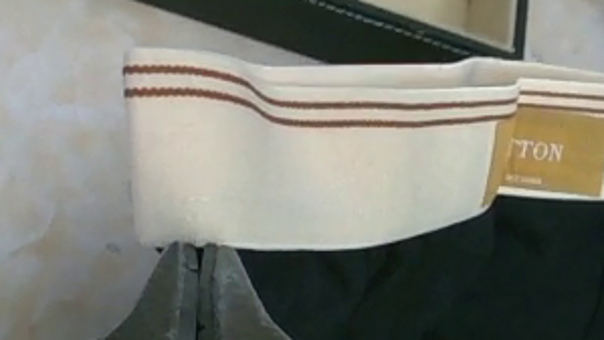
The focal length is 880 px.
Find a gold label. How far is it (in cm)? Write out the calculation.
Pixel: (552, 142)
Edges: (548, 191), (556, 112)
Size in the image = √((556 - 548)² + (191 - 112)²) = 79 px
Physical size ≈ 2.2 cm
Distance from the camera = focal length · physical size / size in the image = 880 · 2.2 / 79 = 24.5 cm
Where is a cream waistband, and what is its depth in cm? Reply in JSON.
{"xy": [289, 156], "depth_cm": 17.4}
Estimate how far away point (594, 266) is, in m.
0.26
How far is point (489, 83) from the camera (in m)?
0.23
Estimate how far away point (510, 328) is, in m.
0.27
